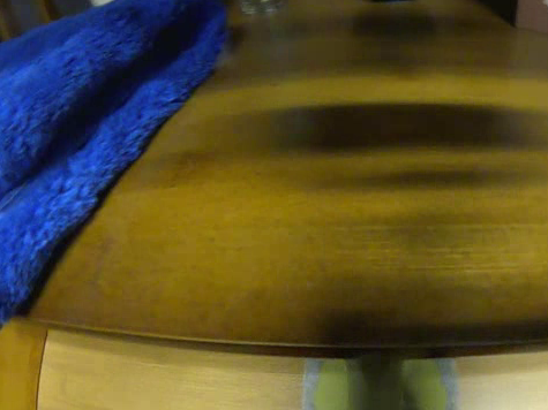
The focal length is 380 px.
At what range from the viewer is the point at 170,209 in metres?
0.11

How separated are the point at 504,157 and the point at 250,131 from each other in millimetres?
82

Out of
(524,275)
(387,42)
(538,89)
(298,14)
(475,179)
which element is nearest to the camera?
(524,275)

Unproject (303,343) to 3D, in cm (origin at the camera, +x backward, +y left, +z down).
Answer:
(-7.1, -0.5, 3.2)

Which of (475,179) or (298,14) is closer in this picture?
(475,179)

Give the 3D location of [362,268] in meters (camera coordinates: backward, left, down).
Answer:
(-0.080, -0.019, 0.016)

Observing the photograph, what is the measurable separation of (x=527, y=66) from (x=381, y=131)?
8.8 centimetres

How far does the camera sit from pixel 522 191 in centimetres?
8.3

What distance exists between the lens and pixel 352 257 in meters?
0.08

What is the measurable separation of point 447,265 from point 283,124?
78 millimetres

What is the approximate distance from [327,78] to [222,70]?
6.0cm

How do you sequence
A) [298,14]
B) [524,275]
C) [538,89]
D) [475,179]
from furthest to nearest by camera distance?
[298,14] > [538,89] > [475,179] > [524,275]

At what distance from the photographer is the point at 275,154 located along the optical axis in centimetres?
11.6

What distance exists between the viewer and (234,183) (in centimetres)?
11.2

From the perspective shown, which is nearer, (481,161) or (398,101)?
(481,161)

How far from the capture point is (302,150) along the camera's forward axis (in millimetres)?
114

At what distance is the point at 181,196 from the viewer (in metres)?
0.12

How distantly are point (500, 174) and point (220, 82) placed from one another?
12.8 centimetres

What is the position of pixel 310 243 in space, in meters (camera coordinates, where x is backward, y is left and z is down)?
(-0.089, -0.009, 0.010)

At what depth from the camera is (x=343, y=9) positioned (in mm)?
210

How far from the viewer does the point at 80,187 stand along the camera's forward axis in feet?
0.38

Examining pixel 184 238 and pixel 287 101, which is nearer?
pixel 184 238

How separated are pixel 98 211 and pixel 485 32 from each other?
0.20 meters
